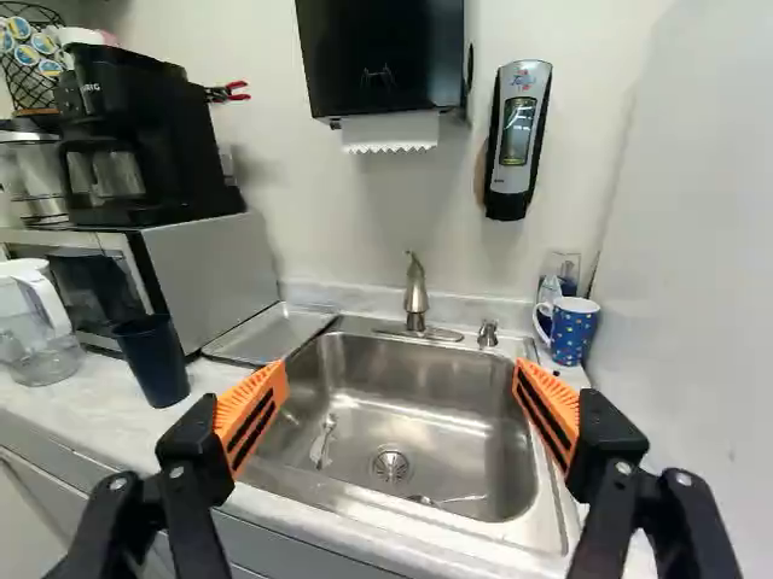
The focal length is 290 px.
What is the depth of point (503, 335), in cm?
77.0
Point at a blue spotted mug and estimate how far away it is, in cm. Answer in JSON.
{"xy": [573, 314], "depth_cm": 59.2}
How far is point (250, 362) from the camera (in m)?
0.667
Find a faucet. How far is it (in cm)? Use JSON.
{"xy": [417, 300], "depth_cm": 73.8}
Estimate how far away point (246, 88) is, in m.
0.767
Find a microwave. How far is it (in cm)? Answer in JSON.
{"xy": [202, 272], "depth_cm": 67.6}
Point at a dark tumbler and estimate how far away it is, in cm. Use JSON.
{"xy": [149, 340], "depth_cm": 49.3}
